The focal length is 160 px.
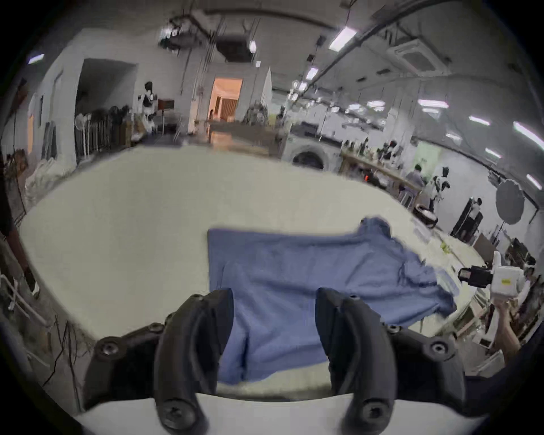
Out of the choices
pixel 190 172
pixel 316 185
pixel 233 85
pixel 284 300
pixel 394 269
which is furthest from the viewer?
pixel 233 85

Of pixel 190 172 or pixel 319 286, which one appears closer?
pixel 319 286

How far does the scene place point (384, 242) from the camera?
0.467 metres

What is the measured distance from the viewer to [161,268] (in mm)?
239

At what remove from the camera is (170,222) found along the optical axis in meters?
0.336

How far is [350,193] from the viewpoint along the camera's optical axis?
0.867m

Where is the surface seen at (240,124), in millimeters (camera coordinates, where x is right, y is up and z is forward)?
(-337, 993, 1517)

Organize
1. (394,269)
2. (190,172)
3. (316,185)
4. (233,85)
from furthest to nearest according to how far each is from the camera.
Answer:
(233,85) > (316,185) > (190,172) > (394,269)

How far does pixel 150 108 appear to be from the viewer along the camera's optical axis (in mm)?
2359

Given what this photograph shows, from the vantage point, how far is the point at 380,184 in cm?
386.2

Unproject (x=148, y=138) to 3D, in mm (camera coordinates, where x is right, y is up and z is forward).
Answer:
(-2631, 1705, 2505)

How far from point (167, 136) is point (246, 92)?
3.327m

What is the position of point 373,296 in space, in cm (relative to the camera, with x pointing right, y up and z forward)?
(22.6, -17.5, 28.6)

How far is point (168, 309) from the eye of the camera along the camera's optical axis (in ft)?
0.621

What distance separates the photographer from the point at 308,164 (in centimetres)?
167.0

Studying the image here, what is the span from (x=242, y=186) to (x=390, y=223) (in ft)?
2.351

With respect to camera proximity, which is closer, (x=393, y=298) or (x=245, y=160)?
(x=393, y=298)

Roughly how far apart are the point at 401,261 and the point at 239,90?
694.1cm

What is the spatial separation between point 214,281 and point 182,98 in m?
6.697

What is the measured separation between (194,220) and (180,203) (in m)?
0.088

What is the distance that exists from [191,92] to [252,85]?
226.9 cm

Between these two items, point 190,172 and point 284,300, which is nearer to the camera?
point 284,300

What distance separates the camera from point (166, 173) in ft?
1.725
